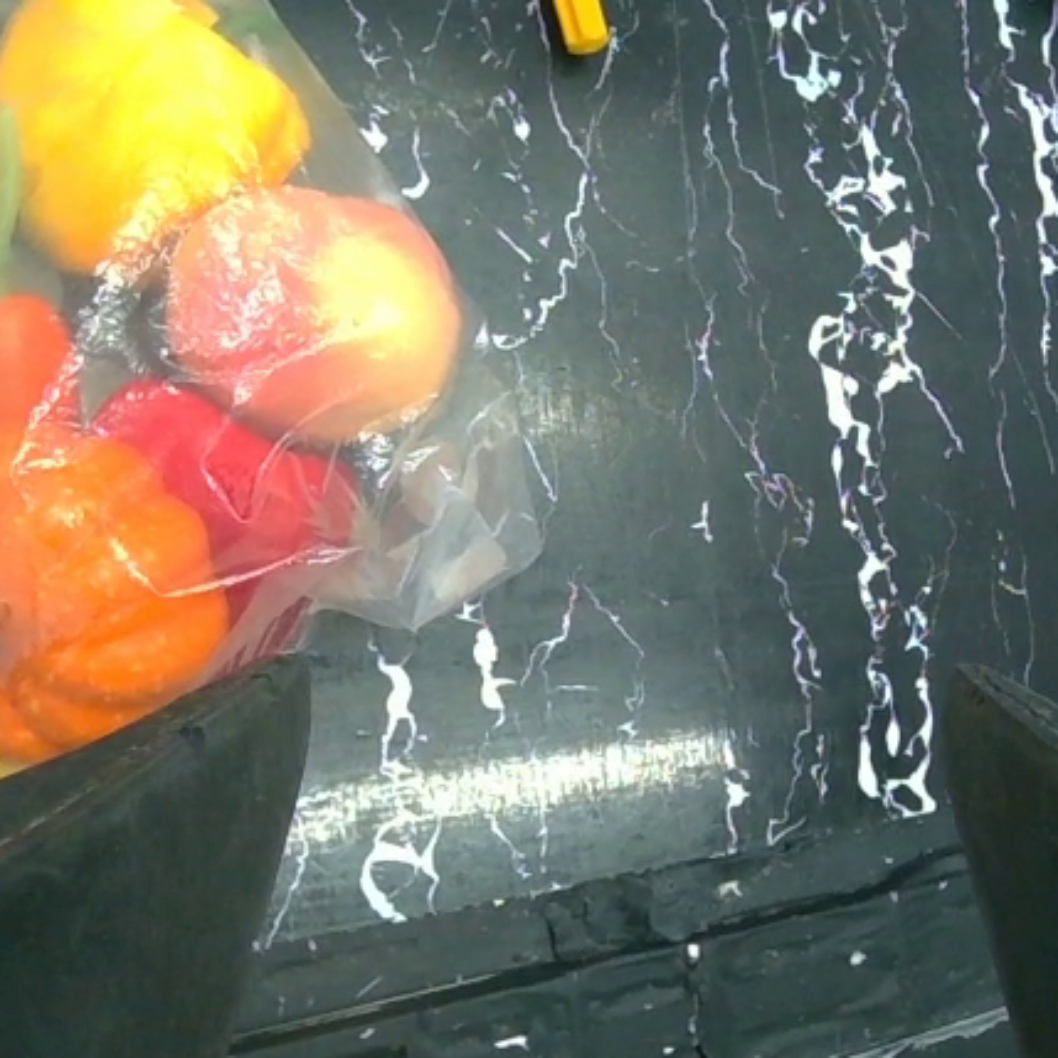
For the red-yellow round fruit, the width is 3 in.
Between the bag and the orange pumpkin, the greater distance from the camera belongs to the bag.
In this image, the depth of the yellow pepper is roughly 11 in.
